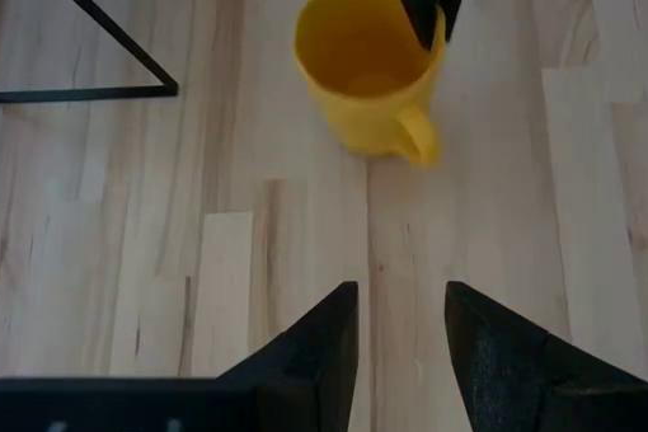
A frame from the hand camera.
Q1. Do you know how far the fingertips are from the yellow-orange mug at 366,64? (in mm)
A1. 216 mm

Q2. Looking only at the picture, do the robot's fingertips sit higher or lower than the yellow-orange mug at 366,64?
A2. lower

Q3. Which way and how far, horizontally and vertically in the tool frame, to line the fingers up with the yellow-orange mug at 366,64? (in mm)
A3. 14 mm to the left / 68 mm up

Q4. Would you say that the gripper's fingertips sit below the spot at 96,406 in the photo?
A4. no

